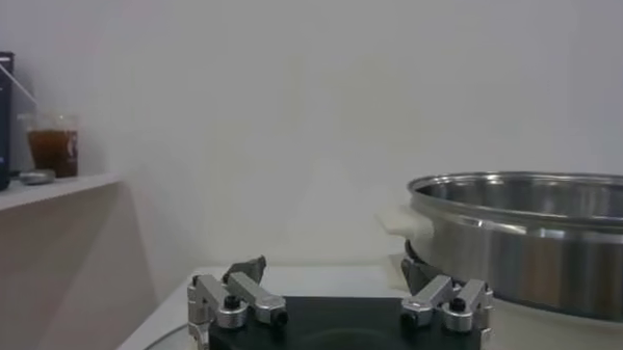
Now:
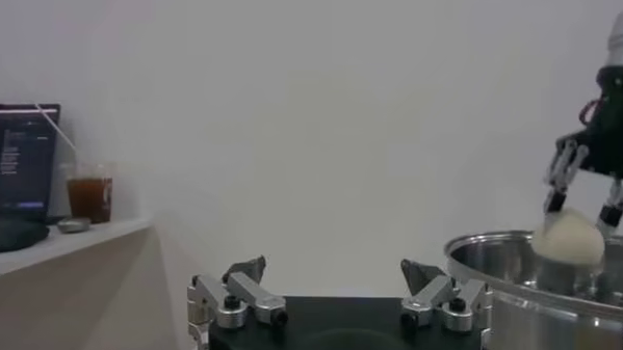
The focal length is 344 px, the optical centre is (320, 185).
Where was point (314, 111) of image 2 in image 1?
[286, 61]
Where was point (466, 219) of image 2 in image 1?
[437, 170]
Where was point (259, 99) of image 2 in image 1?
[229, 47]
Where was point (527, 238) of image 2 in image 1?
[488, 178]
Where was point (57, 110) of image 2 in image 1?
[10, 59]
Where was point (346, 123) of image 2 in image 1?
[319, 72]
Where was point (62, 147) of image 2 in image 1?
[20, 98]
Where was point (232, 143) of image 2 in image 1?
[202, 95]
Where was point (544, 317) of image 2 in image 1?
[496, 233]
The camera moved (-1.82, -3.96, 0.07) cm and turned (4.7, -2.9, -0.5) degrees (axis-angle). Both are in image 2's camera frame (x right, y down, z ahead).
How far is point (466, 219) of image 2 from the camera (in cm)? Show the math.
Same point in image 1: (437, 170)
Lens distortion: small
With the camera's turn undone = (437, 170) rotated by (-4.7, 2.9, 0.5) degrees = (457, 199)
Shift in y = 199 - 219 = -20 px
Pixels from centre = 199 - 185 = 14 px
Depth = (focal length · move down - pixels from centre · move ahead) / shift = (344 · (-3.96) - 14 · 0.07) / (-20) = (-1362.24 - 0.98) / (-20) = -1363.22 / (-20) = 68.2 cm
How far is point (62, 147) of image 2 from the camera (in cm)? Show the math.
Same point in image 1: (20, 98)
Lens distortion: small
With the camera's turn undone = (20, 98) rotated by (-4.7, 2.9, 0.5) degrees = (55, 128)
Shift in y = 128 - 147 = -19 px
Pixels from centre = 128 - 185 = -57 px
Depth = (focal length · move down - pixels from centre · move ahead) / shift = (344 · (-3.96) - (-57) · 0.07) / (-19) = (-1362.24 - (-3.99)) / (-19) = -1358.25 / (-19) = 71.5 cm
